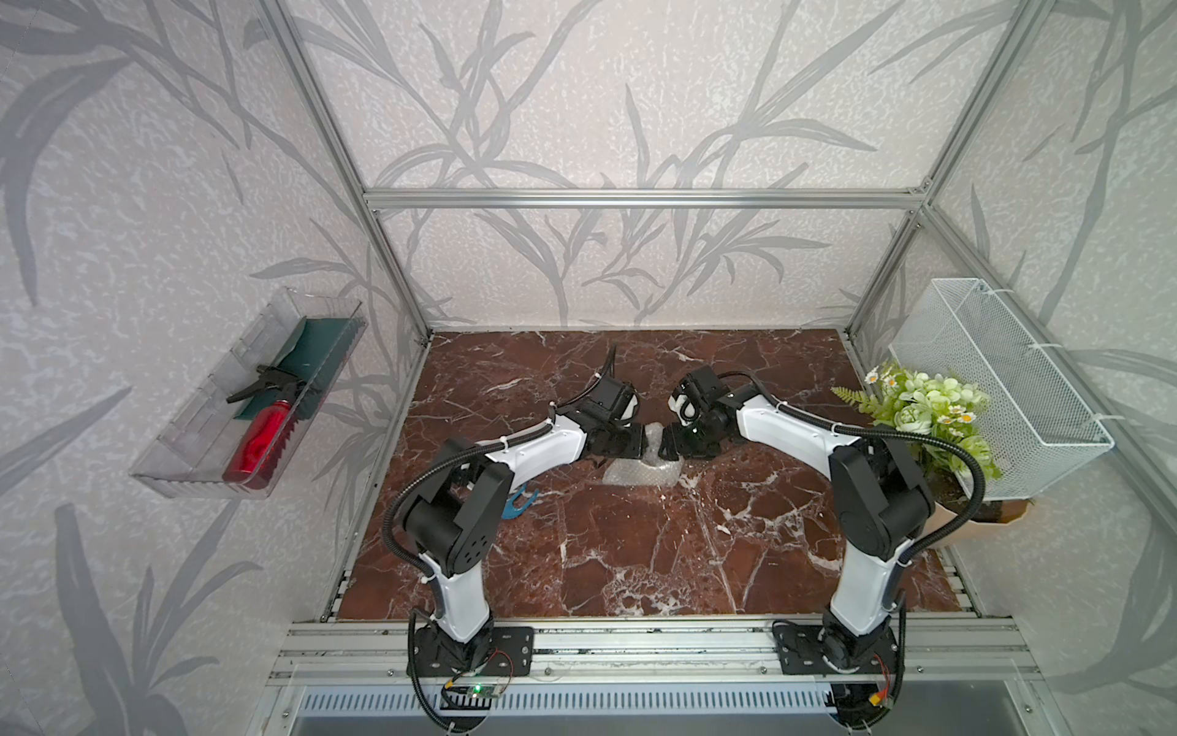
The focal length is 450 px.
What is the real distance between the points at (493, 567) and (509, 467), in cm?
42.9
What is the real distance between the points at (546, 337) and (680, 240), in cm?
43.2
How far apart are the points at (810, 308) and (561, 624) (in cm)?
98.1
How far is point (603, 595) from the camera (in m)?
0.81
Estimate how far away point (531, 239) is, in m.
1.06
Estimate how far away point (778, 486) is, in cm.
95.1
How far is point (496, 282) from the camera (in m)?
1.16
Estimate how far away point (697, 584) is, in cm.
82.3
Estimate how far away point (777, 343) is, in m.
1.20
